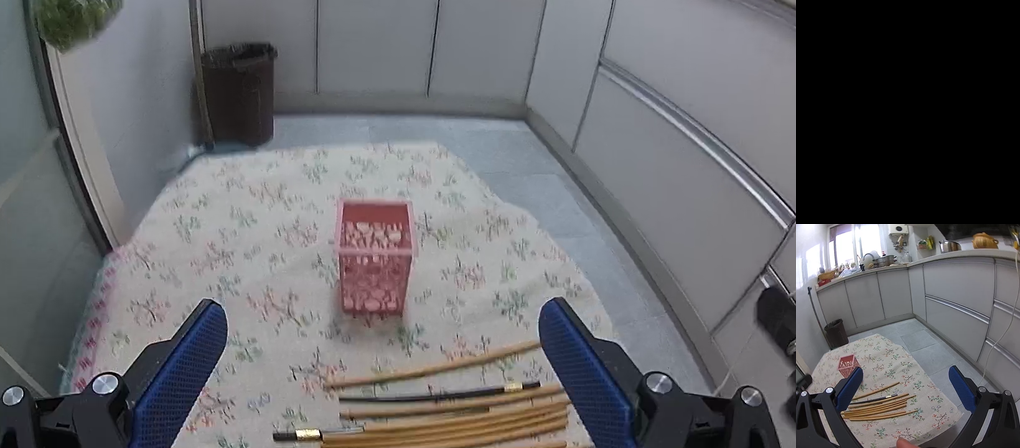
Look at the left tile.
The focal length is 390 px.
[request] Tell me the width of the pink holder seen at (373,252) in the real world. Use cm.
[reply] 7.0 centimeters
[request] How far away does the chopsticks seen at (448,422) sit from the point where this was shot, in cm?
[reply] 30.4 centimeters
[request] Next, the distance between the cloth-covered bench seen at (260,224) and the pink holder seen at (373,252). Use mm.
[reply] 220 millimeters
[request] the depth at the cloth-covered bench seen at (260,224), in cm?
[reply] 49.9 centimeters
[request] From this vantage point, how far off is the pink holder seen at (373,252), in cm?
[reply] 34.6 centimeters
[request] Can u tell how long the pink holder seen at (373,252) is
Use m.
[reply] 0.132 meters
